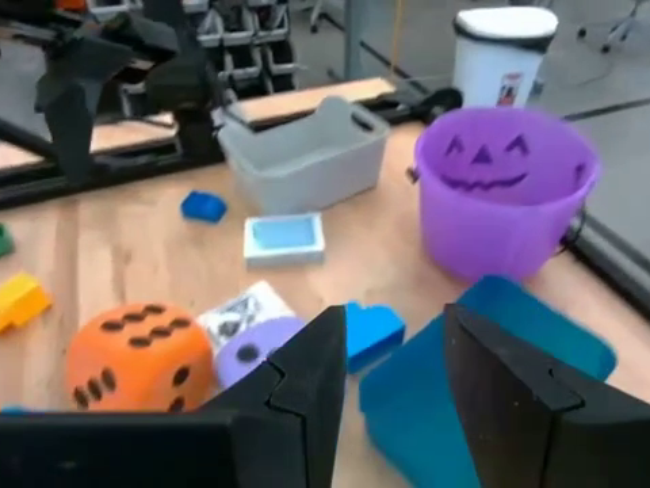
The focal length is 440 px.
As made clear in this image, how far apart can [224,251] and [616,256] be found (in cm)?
45.5

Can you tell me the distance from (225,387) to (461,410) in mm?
260

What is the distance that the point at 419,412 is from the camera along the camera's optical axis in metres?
0.37

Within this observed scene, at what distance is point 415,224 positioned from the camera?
0.55 metres

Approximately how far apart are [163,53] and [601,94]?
323.6 cm

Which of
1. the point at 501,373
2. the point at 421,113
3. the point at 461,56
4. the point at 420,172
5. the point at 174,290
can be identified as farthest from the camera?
the point at 461,56

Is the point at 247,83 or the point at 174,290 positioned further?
the point at 247,83

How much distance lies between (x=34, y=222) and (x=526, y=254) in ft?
1.92

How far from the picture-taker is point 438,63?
309.6cm

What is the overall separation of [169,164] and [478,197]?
1.415ft

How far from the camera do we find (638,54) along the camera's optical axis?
3.24 metres

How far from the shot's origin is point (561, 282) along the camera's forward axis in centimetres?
47.3

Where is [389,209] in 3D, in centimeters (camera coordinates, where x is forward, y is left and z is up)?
(57.6, -8.6, 4.6)

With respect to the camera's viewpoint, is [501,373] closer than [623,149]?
Yes

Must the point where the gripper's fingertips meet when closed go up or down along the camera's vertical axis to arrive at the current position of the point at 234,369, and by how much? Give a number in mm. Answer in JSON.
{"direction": "down", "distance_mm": 72}

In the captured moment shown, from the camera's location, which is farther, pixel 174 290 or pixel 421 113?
pixel 421 113

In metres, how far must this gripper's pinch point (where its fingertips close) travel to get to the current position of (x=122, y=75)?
0.28

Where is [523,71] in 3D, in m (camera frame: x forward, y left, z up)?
(1.960, -0.919, 0.798)

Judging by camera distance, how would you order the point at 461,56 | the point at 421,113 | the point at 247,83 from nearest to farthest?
the point at 421,113
the point at 461,56
the point at 247,83

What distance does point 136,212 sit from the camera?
583mm

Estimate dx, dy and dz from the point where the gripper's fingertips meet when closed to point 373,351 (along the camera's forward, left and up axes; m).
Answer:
(0.288, -0.028, -0.079)

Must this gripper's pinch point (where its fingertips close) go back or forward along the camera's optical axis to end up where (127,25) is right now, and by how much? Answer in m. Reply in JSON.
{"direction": "forward", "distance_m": 0.165}

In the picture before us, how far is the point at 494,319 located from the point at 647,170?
7.577 feet

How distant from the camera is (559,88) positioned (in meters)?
2.81

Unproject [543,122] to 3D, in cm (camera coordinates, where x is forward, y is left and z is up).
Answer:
(46.8, -24.2, 13.4)

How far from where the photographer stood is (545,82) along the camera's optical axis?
288.4 cm

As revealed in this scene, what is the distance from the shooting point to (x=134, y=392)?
0.986ft
